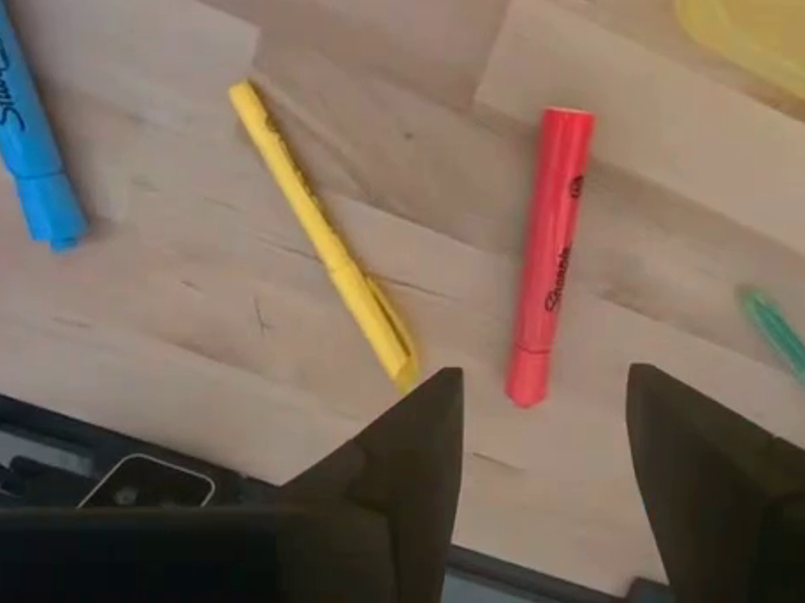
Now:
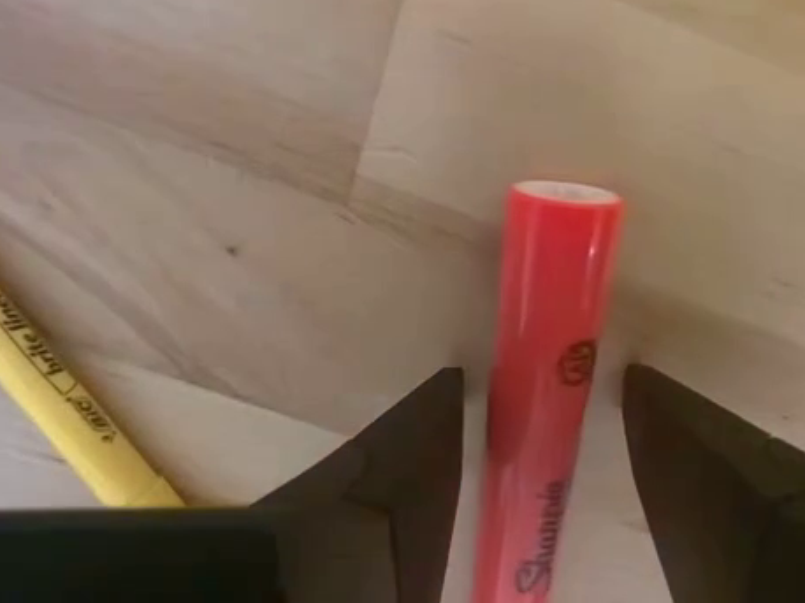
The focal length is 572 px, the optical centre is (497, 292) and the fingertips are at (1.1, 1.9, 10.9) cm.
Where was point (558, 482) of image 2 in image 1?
[566, 248]
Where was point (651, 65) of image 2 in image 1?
[610, 56]
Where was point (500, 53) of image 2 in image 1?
[543, 46]
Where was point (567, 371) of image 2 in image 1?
[572, 190]
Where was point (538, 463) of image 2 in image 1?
[557, 237]
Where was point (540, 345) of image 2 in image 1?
[561, 178]
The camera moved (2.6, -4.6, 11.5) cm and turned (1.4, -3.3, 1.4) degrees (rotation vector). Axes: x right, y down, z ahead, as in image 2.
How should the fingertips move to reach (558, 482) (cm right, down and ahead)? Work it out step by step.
Match in image 1: (566, 248)
Lens distortion: small
Corrected for the turn = (566, 248) rotated by (-1.4, 3.3, -1.4) degrees = (599, 260)
Disparity in y = 260 − 482 = -222 px
Pixels from centre = 260 − 292 = -32 px
Depth = (focal length × move down − pixels from centre × move ahead) / disparity = (572 × (-4.6) − (-32) × 11.5) / (-222) = (-2631.2 − (-368)) / (-222) = -2263.2 / (-222) = 10.2 cm
Right of the camera = (x − centre x) × depth / focal length = (558 − 497) × 10.2 / 572 = 1.1 cm
Down from the camera = (y − centre y) × depth / focal length = (482 − 292) × 10.2 / 572 = 3.4 cm
From the fingertips = (right, down, depth) − fingertips = (1.1, 3.4, 10.2) − (1.1, 1.9, 10.9) = (0.0, 1.5, -0.7) cm
If I closed now, would that point be between the fingertips? maybe
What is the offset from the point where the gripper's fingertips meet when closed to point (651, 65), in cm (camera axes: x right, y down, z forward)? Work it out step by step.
Match in image 1: (610, 56)
Lens distortion: small, but the point shifts too little to triangulate reliably
Depth ≈ 9.2 cm
Right of the camera = (x − centre x) × depth / focal length = (651 − 497) × 9.2 / 572 = 2.5 cm
Down from the camera = (y − centre y) × depth / focal length = (65 − 292) × 9.2 / 572 = -3.7 cm
From the fingertips = (right, down, depth) − fingertips = (2.5, -3.7, 9.2) − (1.1, 1.9, 10.9) = (1.4, -5.6, -1.7) cm
If I closed now, would that point be between the fingertips? no
